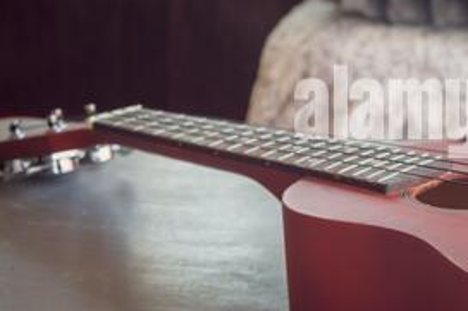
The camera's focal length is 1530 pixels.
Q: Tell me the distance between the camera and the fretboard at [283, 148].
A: I'd estimate 72.4 cm.
